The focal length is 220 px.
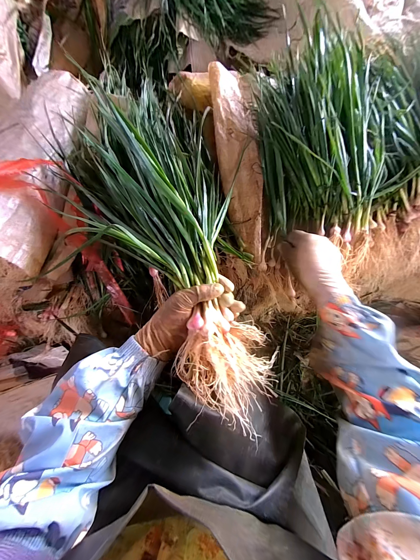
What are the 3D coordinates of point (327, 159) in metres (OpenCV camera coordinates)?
(0.202, -0.207, 0.380)

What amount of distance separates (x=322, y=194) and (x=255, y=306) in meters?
0.238

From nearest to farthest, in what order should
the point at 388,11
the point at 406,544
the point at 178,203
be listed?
the point at 406,544
the point at 178,203
the point at 388,11

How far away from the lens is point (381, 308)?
72.3 centimetres

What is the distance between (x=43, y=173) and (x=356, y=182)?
57.4 centimetres

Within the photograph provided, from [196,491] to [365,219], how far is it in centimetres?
46.1

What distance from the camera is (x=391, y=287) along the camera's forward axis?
64.4 cm

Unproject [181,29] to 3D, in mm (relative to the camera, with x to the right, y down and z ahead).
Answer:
(-90, -794, 703)

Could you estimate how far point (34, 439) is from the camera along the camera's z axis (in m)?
0.233

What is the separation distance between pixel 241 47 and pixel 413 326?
3.501 ft

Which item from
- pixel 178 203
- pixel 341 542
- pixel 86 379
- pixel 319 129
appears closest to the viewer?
pixel 341 542

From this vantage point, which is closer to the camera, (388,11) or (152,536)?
(152,536)

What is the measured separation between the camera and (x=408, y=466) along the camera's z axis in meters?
0.200

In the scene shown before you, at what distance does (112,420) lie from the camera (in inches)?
9.90

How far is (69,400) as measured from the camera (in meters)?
0.259

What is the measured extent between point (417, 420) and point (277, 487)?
15.8 cm

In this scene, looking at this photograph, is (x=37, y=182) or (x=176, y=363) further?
(x=37, y=182)

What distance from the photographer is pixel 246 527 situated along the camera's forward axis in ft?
0.641

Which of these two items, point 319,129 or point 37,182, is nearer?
point 319,129

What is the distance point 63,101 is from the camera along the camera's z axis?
50.0cm

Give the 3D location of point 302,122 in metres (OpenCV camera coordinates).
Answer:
(0.170, -0.291, 0.409)

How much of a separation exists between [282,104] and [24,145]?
50.2 cm

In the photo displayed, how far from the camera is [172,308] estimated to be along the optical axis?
0.275 m
